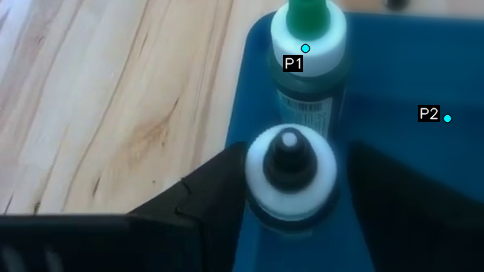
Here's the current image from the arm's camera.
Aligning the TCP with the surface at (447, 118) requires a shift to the right.
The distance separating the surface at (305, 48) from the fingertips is 3.7 cm.
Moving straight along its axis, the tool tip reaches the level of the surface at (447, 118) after 7.9 cm.
